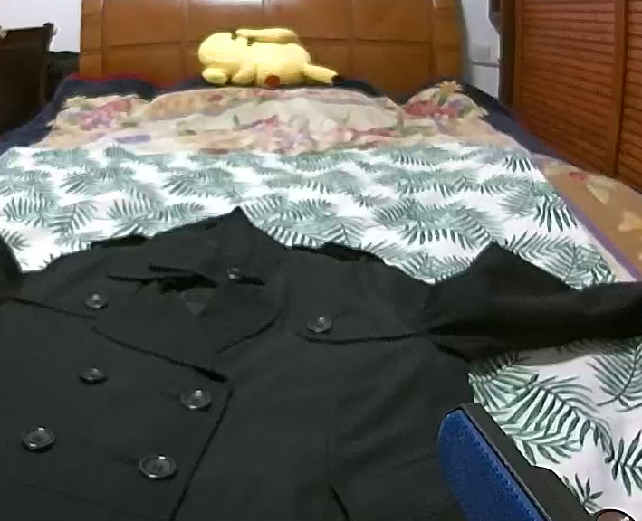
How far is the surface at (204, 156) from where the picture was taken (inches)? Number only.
47.3
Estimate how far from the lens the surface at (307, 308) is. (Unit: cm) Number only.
55.0
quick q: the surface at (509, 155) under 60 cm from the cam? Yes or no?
No.
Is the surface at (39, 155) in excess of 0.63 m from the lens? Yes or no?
Yes.
